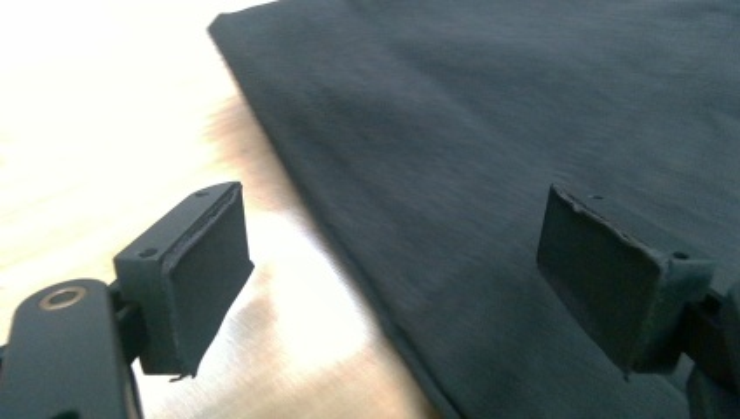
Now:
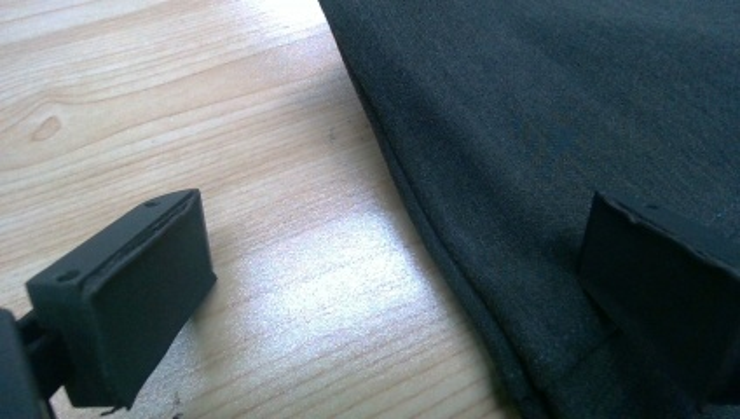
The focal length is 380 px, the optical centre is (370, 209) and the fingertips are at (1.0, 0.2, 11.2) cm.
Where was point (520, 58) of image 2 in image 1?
[394, 70]
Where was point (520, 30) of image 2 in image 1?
[393, 49]
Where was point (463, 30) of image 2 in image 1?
[341, 52]
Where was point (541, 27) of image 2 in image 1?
[411, 45]
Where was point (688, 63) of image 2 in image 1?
[522, 70]
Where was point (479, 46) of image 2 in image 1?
[356, 63]
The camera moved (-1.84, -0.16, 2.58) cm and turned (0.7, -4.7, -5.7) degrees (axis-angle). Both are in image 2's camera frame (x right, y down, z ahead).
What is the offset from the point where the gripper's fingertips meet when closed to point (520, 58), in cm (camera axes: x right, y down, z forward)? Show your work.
Same point in image 1: (394, 70)
Lens distortion: small
With the camera's turn undone = (394, 70) rotated by (-0.7, 4.7, 5.7) degrees = (439, 79)
Shift in x = 439 - 520 = -81 px
Pixels from centre = 439 - 370 = 69 px
Depth = (focal length * move right - pixels from centre * move ahead) / shift = (380 * (-1.84) - 69 * 2.58) / (-81) = (-699.2 - 178.02) / (-81) = -877.22 / (-81) = 10.8 cm
Right of the camera = (x - centre x) * depth / focal length = (520 - 370) * 10.8 / 380 = 4.3 cm
Down from the camera = (y - centre y) * depth / focal length = (58 - 209) * 10.8 / 380 = -4.3 cm
Offset = (right, down, depth) - fingertips = (4.3, -4.3, 10.8) - (1.0, 0.2, 11.2) = (3.3, -4.5, -0.4) cm
Is that point where the fingertips would close? no
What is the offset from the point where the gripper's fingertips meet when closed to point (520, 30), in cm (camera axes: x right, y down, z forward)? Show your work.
Same point in image 1: (393, 49)
Lens distortion: small
With the camera's turn undone = (393, 49) rotated by (-0.7, 4.7, 5.7) degrees = (440, 57)
Shift in x = 440 - 520 = -80 px
Pixels from centre = 440 - 370 = 70 px
Depth = (focal length * move right - pixels from centre * move ahead) / shift = (380 * (-1.84) - 70 * 2.58) / (-80) = (-699.2 - 180.6) / (-80) = -879.8 / (-80) = 11.0 cm
Right of the camera = (x - centre x) * depth / focal length = (520 - 370) * 11.0 / 380 = 4.3 cm
Down from the camera = (y - centre y) * depth / focal length = (30 - 209) * 11.0 / 380 = -5.2 cm
Offset = (right, down, depth) - fingertips = (4.3, -5.2, 11.0) - (1.0, 0.2, 11.2) = (3.3, -5.4, -0.2) cm
Is that point where the fingertips would close? no
